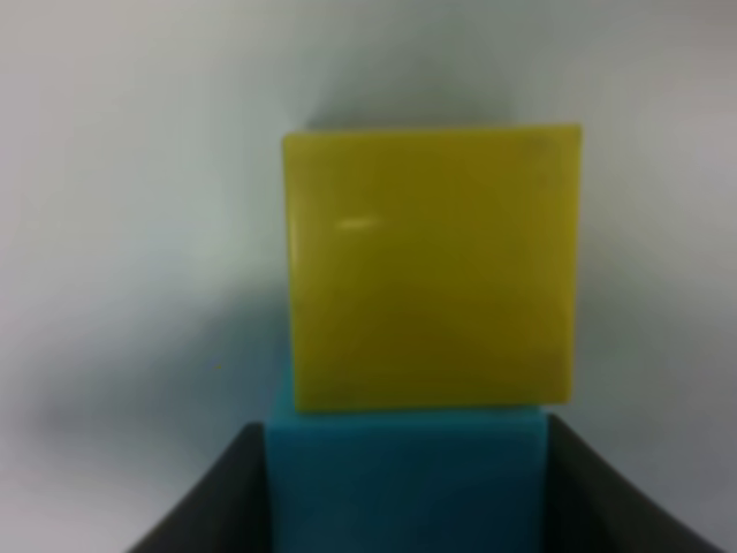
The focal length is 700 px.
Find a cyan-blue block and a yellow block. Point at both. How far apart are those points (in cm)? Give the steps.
Cyan-blue block: at (408, 480), depth ~ 11.0 cm
Yellow block: at (433, 236), depth ~ 10.5 cm
Difference across the image ~ 3.8 cm
Depth difference = 11.0 - 10.5 = 0.5 cm
Total distance = sqrt(difference across the image**2 + depth difference**2) = sqrt(3.8**2 + 0.5**2) = 3.8 cm
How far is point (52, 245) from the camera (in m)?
0.134
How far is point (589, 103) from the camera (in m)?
0.134
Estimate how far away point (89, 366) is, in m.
0.138
